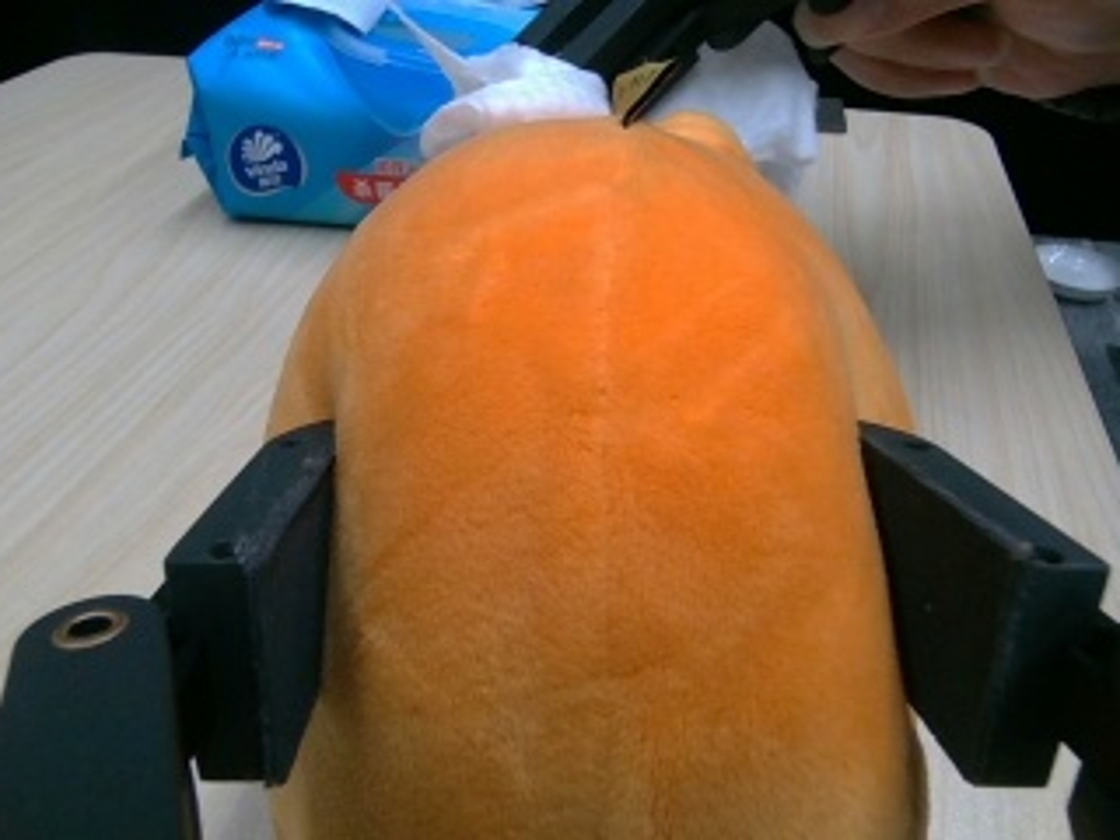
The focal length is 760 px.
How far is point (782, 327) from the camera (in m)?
0.079
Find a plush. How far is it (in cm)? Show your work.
Position in the image: (589, 358)
Endpoints: (338, 479), (859, 475)
Size in pixels = sqrt((859 - 338)^2 + (479 - 475)^2) = 521 px
Actual size: about 5.5 cm
Distance from the camera = focal length * actual size / size in pixels = 760 * 5.5 / 521 = 8.0 cm
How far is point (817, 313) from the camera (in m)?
0.086
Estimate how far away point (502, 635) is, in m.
0.068
